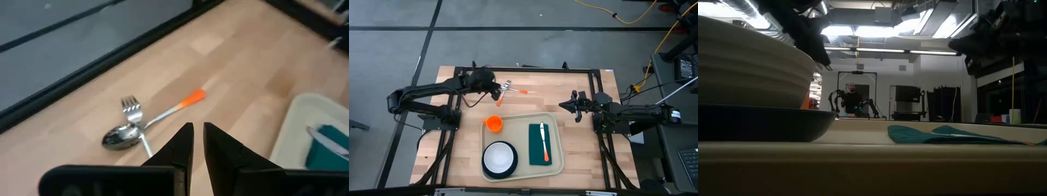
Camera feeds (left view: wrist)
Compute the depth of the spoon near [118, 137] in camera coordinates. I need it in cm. The range from the camera to the spoon near [118, 137] is 25.3 cm.
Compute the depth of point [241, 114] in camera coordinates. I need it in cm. The range from the camera to point [241, 114] is 33.9 cm.
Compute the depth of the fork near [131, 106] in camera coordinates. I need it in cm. The range from the camera to the fork near [131, 106] is 30.3 cm.
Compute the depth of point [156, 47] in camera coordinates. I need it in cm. The range from the camera to point [156, 47] is 38.7 cm.
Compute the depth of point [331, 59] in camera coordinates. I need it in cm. The range from the camera to point [331, 59] is 47.1 cm.
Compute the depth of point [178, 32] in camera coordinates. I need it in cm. The range from the camera to point [178, 32] is 42.5 cm.
